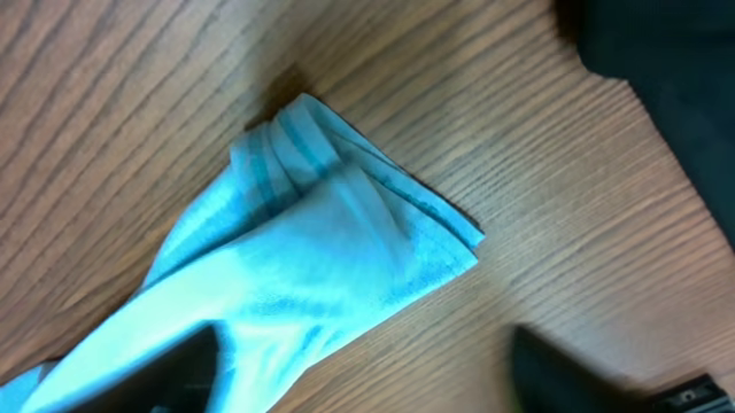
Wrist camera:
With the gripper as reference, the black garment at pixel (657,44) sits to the right.
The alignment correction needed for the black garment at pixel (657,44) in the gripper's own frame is 0.11 metres right and 0.07 metres up.
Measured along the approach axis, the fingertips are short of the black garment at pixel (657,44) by 0.08 metres.
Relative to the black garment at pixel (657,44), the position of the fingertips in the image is lower.
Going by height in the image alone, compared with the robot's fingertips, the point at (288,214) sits higher.
